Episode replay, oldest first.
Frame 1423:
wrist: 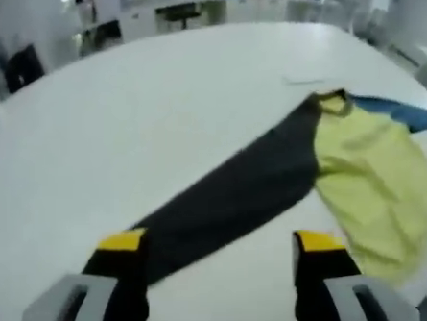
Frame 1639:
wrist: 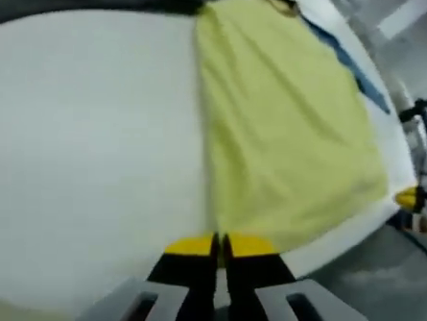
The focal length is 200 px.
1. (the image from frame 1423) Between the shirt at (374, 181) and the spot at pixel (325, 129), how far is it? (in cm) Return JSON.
{"result_cm": 15}
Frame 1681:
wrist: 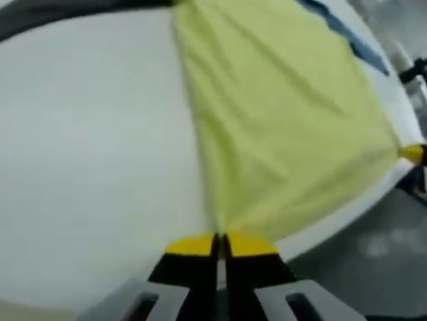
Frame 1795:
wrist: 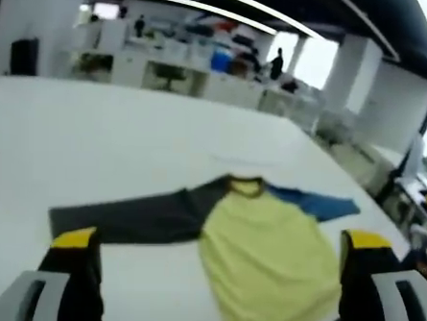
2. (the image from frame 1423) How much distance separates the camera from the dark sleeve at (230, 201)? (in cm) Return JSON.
{"result_cm": 29}
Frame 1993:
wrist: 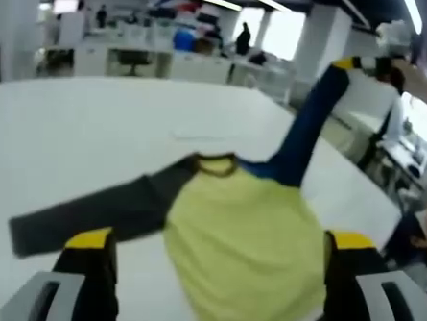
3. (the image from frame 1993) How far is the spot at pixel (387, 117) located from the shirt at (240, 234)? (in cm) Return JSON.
{"result_cm": 101}
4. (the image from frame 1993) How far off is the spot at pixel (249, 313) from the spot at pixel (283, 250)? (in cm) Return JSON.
{"result_cm": 15}
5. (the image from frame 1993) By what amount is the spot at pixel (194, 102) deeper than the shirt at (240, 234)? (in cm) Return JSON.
{"result_cm": 50}
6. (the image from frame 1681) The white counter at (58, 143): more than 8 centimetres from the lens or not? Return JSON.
{"result": true}
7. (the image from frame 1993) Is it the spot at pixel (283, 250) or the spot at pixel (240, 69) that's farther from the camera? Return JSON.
{"result": "spot at pixel (240, 69)"}
